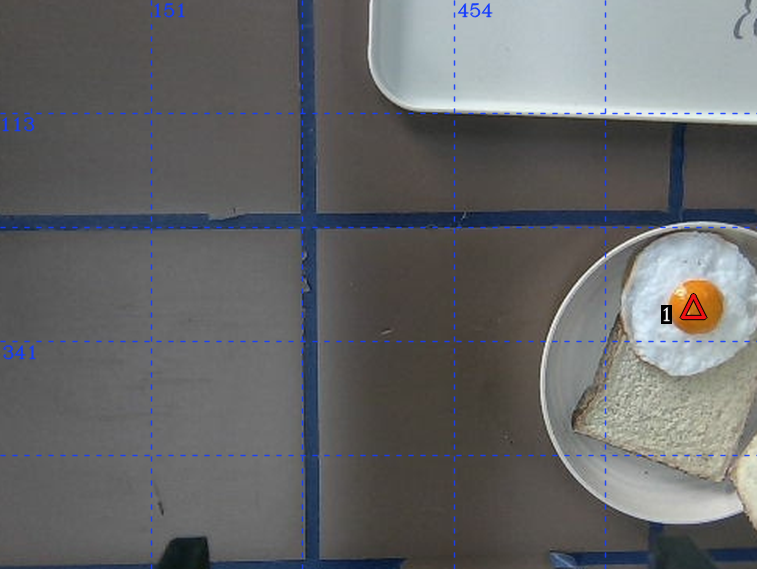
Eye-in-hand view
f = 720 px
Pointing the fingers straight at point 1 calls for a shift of 18.6 cm to the right and 1.9 cm up.
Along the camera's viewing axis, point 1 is 44.4 cm out.
